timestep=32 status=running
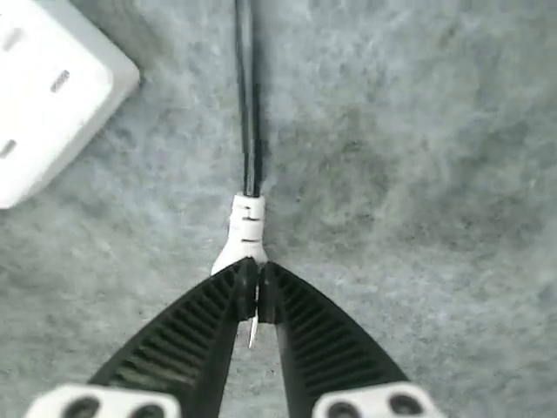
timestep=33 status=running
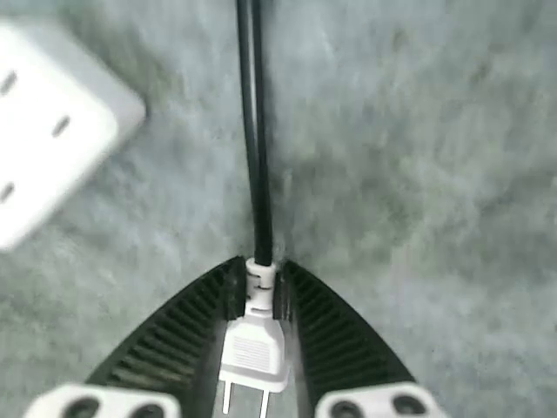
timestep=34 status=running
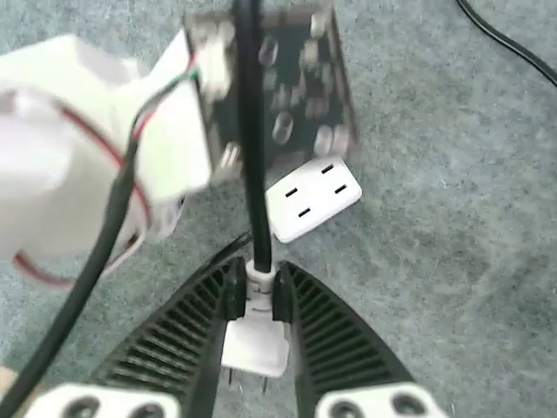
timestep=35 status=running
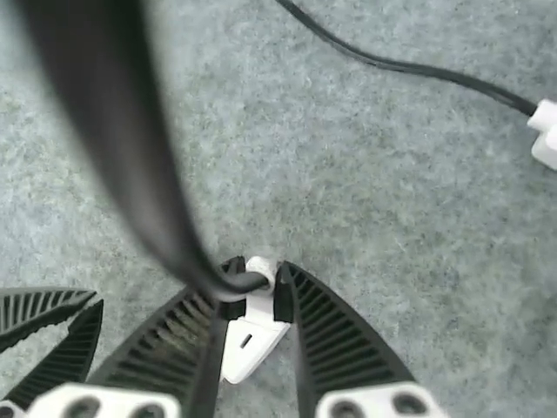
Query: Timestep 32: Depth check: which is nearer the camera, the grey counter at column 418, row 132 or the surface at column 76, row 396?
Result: surface at column 76, row 396
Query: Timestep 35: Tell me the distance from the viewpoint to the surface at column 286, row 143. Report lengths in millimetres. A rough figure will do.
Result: 195
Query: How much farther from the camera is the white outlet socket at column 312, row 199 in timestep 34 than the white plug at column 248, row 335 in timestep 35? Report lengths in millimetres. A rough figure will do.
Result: 34
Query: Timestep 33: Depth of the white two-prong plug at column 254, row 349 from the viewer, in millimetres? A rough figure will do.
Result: 122
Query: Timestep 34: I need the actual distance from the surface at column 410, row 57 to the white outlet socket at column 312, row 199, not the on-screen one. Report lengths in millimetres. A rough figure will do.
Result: 99
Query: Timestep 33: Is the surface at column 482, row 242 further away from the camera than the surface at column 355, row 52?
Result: yes
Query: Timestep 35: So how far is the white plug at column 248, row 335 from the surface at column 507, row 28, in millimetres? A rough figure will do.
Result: 180
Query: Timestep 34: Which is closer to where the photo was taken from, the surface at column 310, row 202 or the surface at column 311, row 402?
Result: surface at column 311, row 402
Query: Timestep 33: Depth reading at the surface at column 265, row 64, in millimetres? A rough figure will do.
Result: 91
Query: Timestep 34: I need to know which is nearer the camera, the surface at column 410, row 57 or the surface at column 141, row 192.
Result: surface at column 141, row 192
